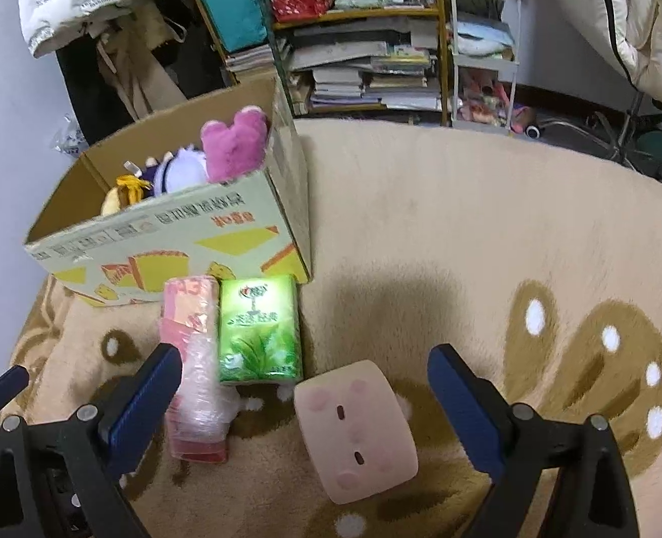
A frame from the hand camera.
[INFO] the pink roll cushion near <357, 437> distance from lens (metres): 0.14
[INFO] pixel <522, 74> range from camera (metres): 0.87
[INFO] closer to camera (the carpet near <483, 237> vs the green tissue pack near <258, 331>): green tissue pack
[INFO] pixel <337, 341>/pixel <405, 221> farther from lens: pixel <405, 221>
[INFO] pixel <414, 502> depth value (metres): 0.16
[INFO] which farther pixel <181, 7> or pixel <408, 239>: pixel <181, 7>
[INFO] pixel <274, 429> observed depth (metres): 0.19
